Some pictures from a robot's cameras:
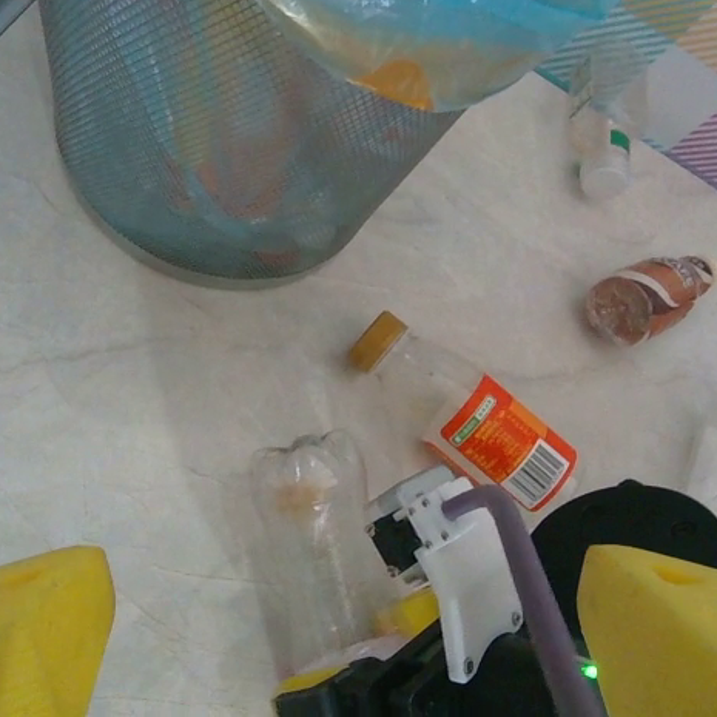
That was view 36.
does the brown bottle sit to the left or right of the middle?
right
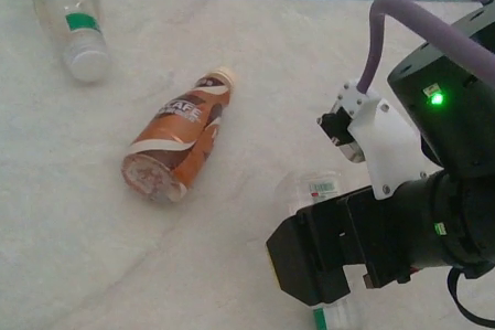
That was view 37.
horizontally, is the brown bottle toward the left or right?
left
